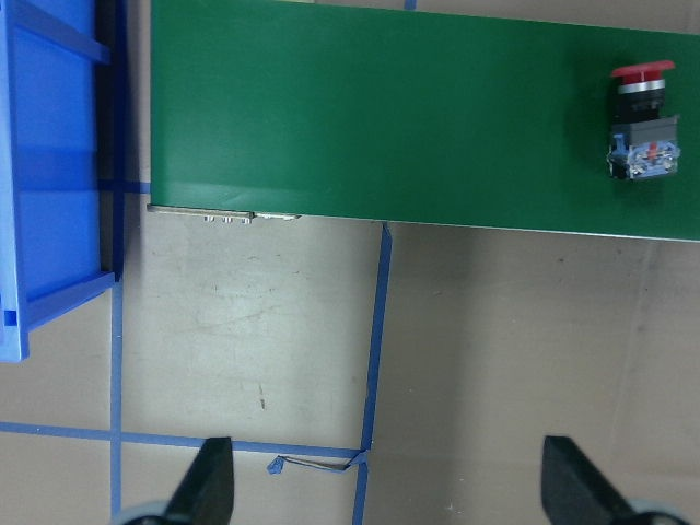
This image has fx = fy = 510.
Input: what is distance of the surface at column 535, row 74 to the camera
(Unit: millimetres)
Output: 372 millimetres from the camera.
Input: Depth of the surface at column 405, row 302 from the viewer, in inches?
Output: Its depth is about 18.4 inches.
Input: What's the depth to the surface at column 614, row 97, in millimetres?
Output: About 376 millimetres.
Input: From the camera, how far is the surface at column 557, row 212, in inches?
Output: Somewhere near 15.2 inches.
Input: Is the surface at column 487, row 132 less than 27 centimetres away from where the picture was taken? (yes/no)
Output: no
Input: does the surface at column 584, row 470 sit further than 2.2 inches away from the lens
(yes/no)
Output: yes
